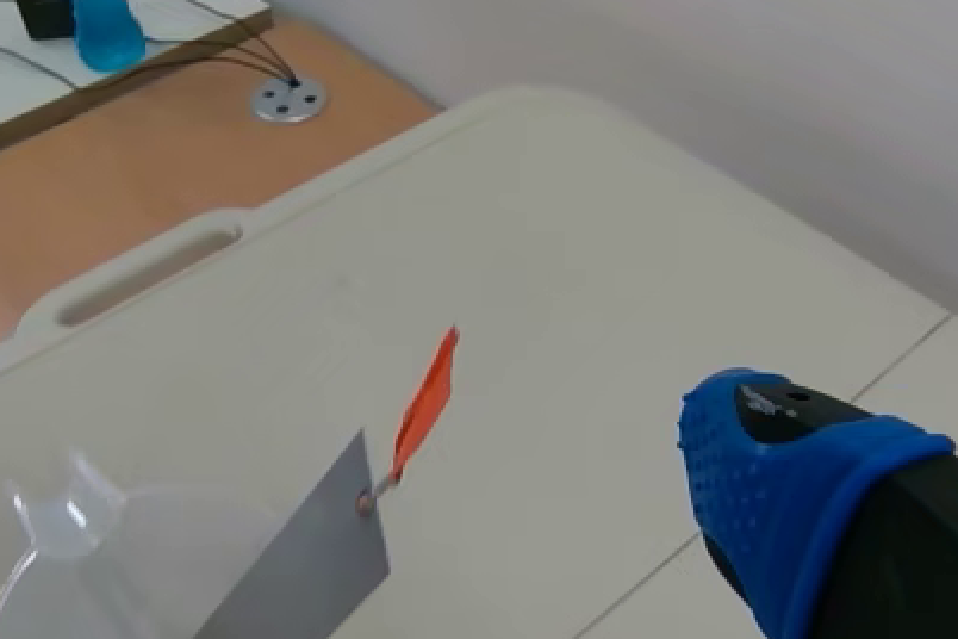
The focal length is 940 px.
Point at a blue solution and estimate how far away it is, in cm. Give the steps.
Position in the image: (113, 44)
Edge pixels: (75, 36), (130, 9)
Size in the image = sqrt((130 - 75)**2 + (36 - 9)**2) = 61 px
Physical size ~ 6.2 cm
Distance from the camera = focal length * physical size / size in the image = 940 * 6.2 / 61 = 95.5 cm
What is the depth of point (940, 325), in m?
0.433
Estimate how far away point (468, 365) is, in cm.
42.7
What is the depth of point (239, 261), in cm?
46.9
